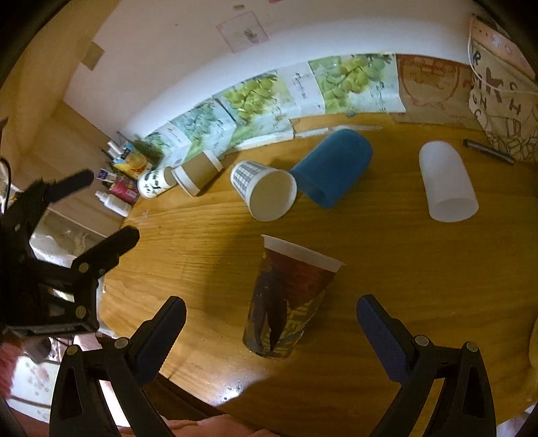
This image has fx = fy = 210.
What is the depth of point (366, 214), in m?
0.23
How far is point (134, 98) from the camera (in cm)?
33.7
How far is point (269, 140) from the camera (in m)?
0.36
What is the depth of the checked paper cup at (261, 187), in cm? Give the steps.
Physical size ≈ 6.6 cm
Edge pixels: (253, 217), (268, 166)
Size in the image = √((268 − 253)² + (217 − 166)²) = 53 px
Depth = focal length × physical size ÷ size in the image = 210 × 6.6 ÷ 53 = 26.2 cm
